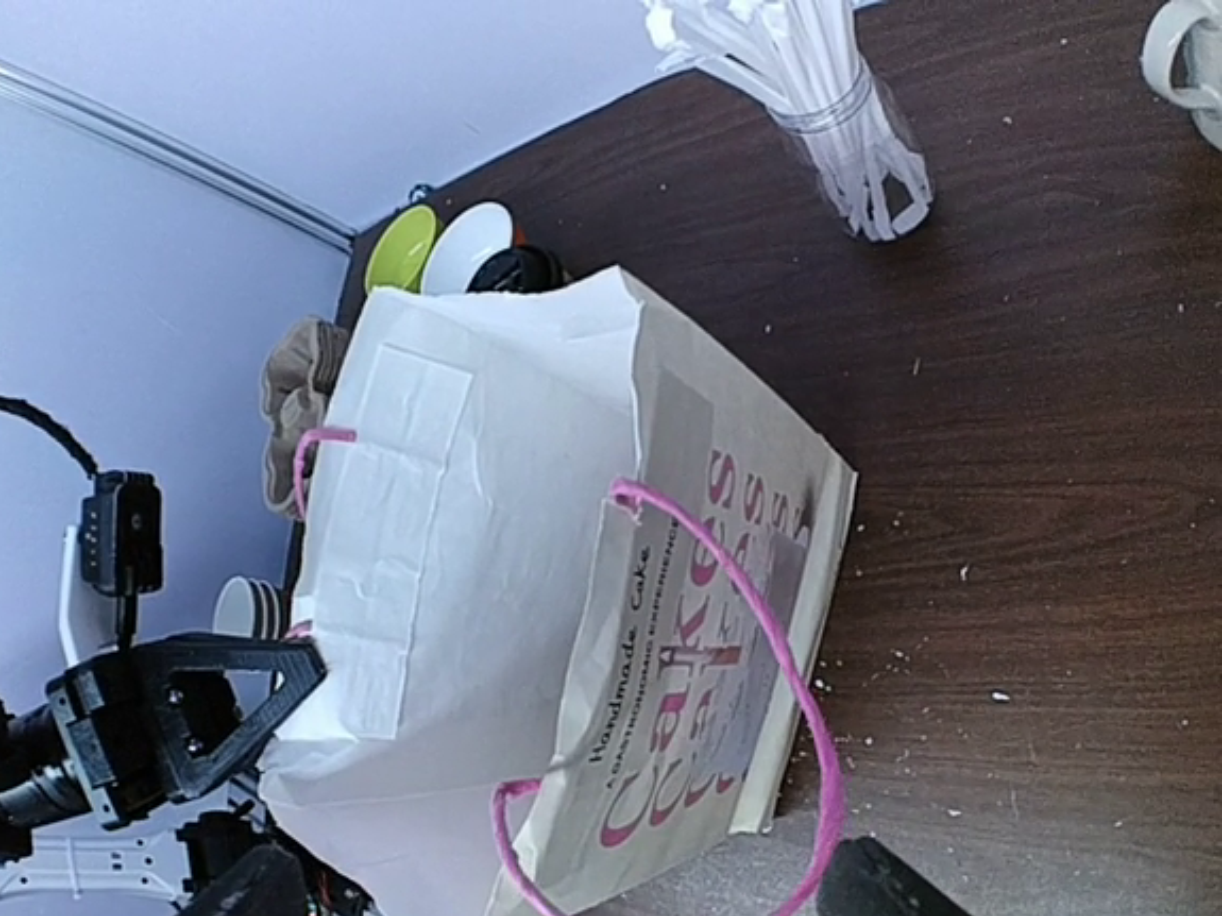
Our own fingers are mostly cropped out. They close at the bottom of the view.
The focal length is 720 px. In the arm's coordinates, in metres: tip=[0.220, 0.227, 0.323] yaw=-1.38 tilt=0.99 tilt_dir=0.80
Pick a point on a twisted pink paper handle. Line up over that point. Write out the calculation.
Twisted pink paper handle: at (630, 494)
Where the gripper would land: (960, 761)
Offset right in the image ≈ -0.038 m
Offset up in the image ≈ 0.091 m
Image right, in the arm's axes = (cos(yaw), sin(yaw)) = (cos(-1.38), sin(-1.38)) = (0.190, -0.982)
Image up, in the arm's axes = (-sin(yaw), cos(yaw)) = (0.982, 0.190)
Move = offset right × image right + offset up × image up = -0.038 × (0.190, -0.982) + 0.091 × (0.982, 0.190) = (0.082, 0.055) m
Target = tip + move = (0.220, 0.227) + (0.082, 0.055) = (0.302, 0.282) m
Length of the move = √(0.082² + 0.055²) = 0.099 m
Lined up already (within 0.02 m)? 0.099 ≥ 0.02, so no
